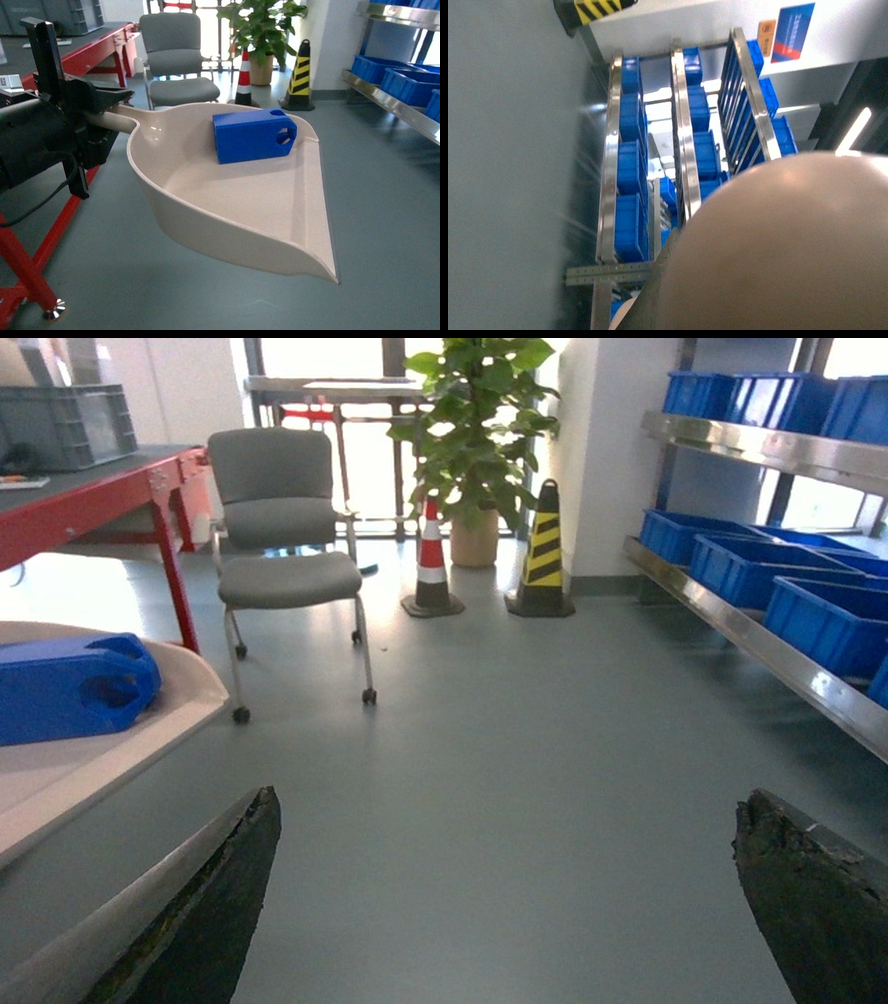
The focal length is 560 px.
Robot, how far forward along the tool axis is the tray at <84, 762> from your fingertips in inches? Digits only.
5.5
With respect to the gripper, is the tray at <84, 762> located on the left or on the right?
left
